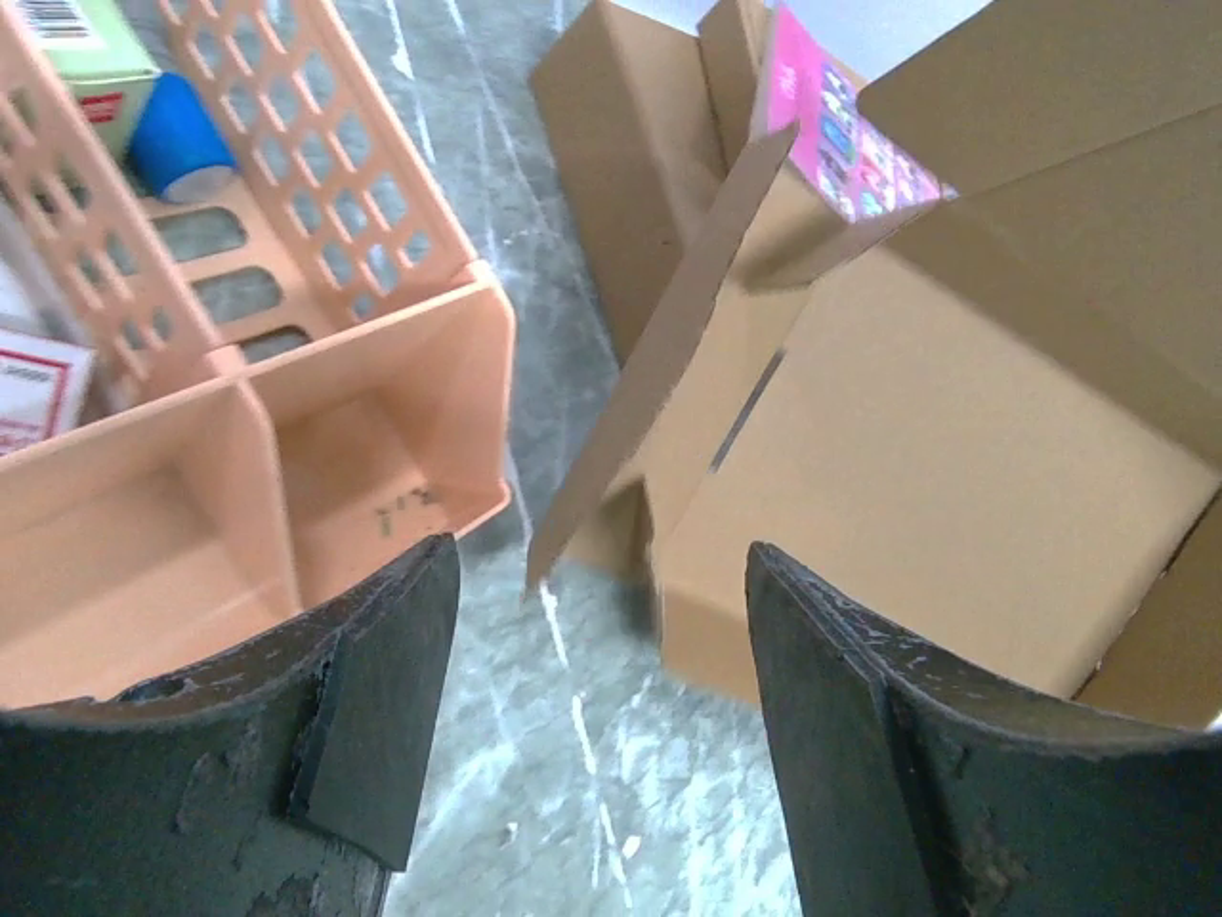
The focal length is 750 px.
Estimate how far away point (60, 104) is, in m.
0.157
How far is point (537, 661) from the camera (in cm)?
29.6
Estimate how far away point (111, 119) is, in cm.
20.7
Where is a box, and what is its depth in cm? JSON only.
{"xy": [96, 52], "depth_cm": 19.2}
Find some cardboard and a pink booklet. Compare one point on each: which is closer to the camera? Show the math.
Cardboard: pixel (621, 96), depth: about 35.4 cm
Pink booklet: pixel (860, 170), depth: about 39.5 cm
Depths: 35.4 < 39.5
Answer: cardboard
